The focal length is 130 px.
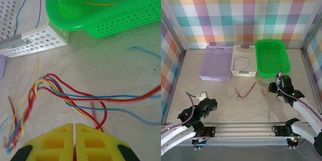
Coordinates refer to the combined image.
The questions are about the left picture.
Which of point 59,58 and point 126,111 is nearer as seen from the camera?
point 126,111

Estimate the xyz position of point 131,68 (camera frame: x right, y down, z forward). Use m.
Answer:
(0.084, -0.019, 0.223)

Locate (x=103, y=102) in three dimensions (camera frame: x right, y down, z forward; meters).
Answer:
(0.040, 0.037, 0.229)

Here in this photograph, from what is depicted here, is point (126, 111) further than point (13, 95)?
No

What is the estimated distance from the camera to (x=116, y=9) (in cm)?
15.2

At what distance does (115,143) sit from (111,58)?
19.4cm

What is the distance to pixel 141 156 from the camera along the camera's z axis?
7.44 inches

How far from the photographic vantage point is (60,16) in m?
0.19

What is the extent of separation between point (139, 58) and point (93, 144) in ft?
0.61

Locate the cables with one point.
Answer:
(110, 99)

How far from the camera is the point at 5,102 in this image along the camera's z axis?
337mm

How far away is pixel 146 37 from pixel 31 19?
0.30 meters

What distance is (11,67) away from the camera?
36.0 cm

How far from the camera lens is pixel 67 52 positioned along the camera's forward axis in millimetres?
287

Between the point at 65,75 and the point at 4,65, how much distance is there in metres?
0.21

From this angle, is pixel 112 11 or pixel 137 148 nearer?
pixel 112 11

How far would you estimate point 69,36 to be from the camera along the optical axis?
29.5 centimetres

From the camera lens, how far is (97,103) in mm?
233
